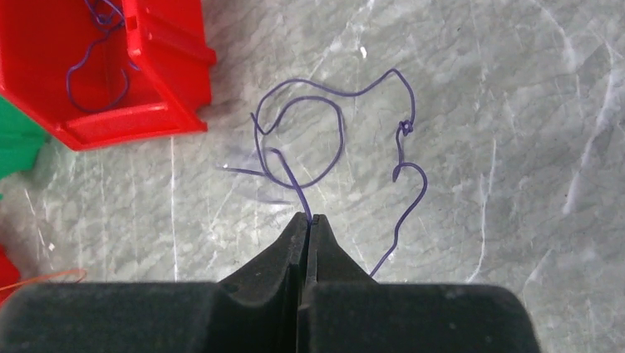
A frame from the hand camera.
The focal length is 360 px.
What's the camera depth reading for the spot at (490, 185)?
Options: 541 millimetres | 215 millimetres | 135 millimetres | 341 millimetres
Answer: 215 millimetres
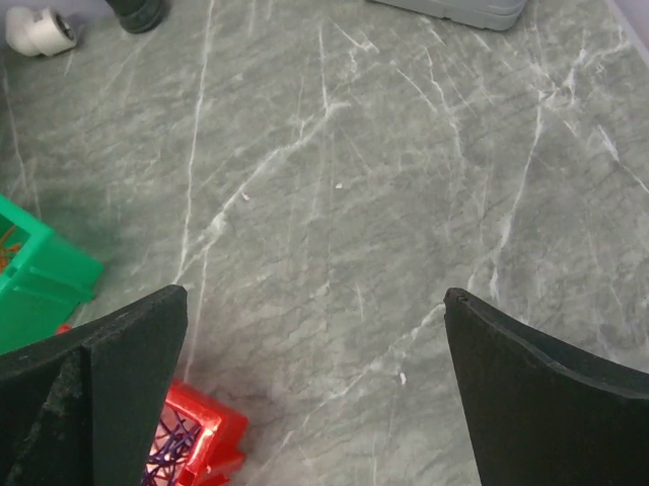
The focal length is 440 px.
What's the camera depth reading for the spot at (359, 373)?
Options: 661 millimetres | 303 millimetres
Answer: 303 millimetres
